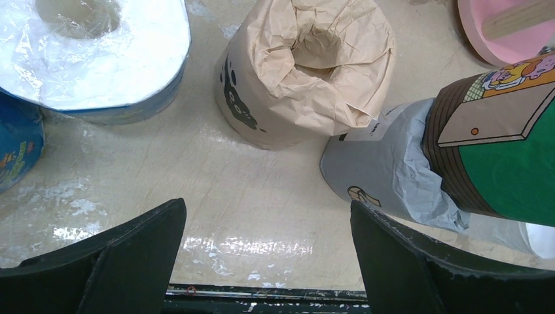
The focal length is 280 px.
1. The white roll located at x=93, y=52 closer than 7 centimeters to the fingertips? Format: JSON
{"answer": false}
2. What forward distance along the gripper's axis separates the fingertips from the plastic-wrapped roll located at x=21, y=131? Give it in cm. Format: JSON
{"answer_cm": 5.7}
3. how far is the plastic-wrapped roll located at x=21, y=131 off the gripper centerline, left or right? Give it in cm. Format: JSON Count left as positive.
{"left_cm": 16.6}
